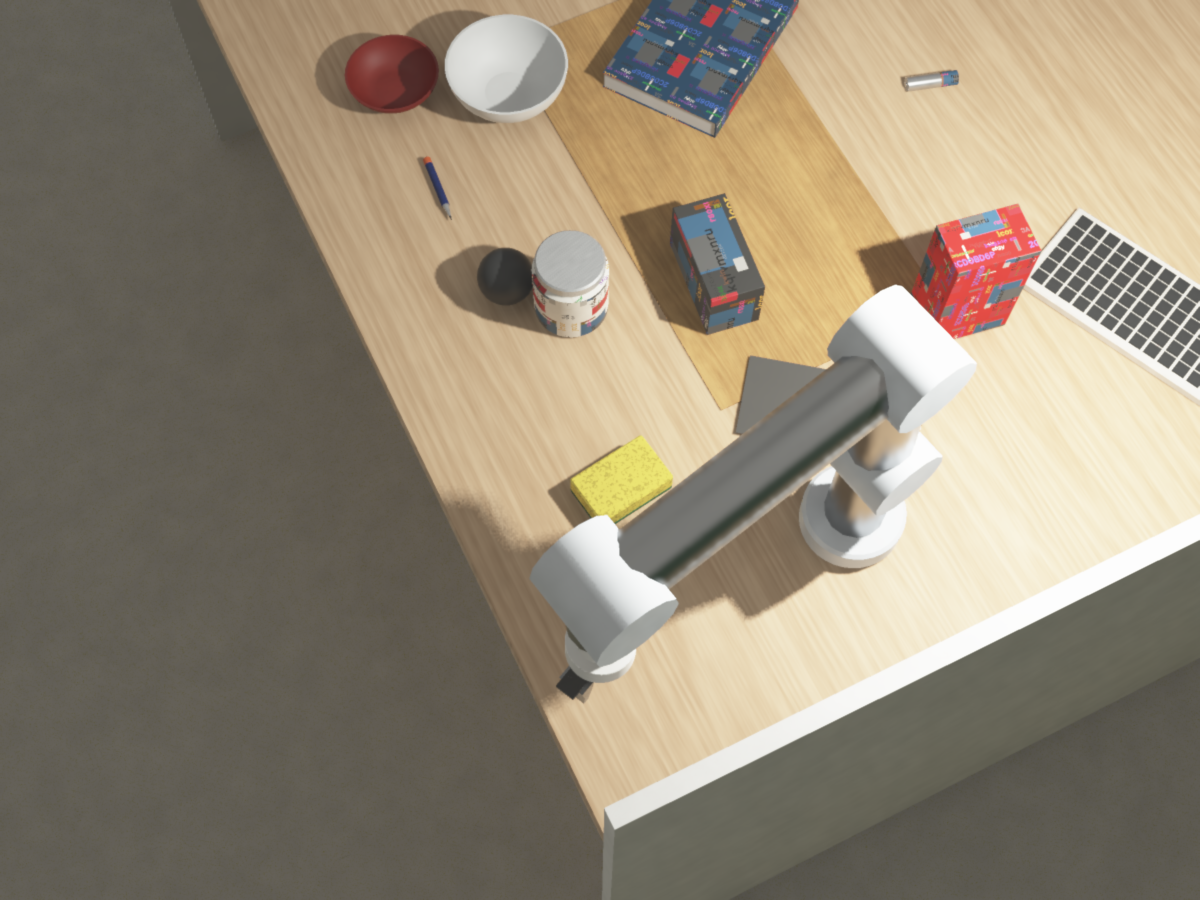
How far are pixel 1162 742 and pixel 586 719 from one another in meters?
1.181

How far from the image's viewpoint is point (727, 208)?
1778 millimetres

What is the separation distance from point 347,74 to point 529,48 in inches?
8.95

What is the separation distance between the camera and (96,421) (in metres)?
2.607

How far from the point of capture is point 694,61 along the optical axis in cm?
192.3

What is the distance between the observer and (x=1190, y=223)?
1.865 metres

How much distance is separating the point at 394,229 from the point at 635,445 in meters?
0.412

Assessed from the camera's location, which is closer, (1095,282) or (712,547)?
(712,547)

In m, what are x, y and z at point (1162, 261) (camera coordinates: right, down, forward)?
(0.660, -0.221, 1.827)

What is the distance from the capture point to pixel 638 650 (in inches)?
64.85

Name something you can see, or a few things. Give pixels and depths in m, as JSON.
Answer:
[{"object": "jar", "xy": [570, 283], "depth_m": 1.707}, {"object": "bowl", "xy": [391, 73], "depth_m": 1.948}]

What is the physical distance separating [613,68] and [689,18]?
0.403 ft

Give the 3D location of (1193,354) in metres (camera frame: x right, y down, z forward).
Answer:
(0.676, -0.109, 1.774)

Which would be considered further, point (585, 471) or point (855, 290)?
point (855, 290)

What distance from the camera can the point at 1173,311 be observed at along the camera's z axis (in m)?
1.797

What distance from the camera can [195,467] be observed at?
8.442ft

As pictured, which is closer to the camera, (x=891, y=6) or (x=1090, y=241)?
(x=1090, y=241)

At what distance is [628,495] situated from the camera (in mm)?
1686
